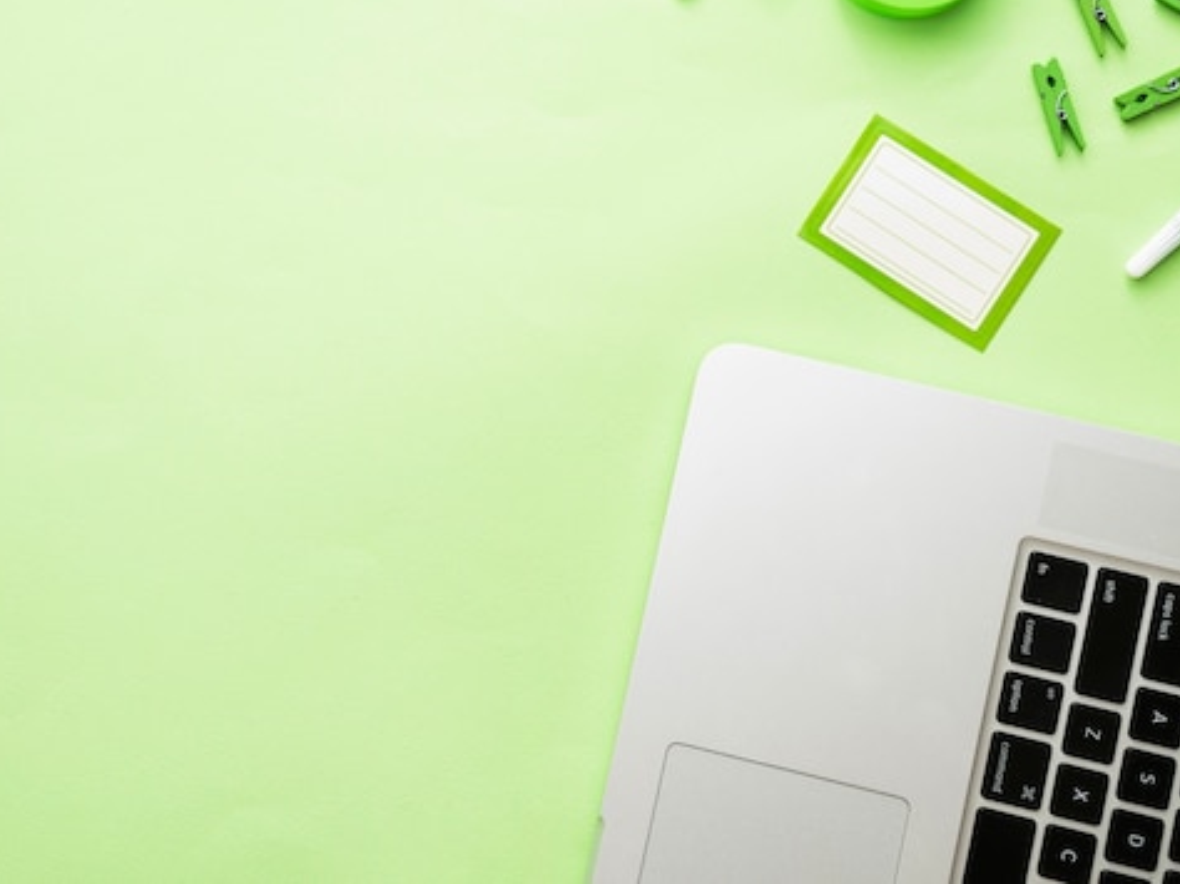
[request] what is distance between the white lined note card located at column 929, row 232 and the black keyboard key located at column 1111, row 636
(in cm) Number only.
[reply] 13.6
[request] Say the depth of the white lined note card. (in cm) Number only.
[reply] 73.8
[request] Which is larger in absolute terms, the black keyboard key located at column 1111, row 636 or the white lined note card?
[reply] white lined note card
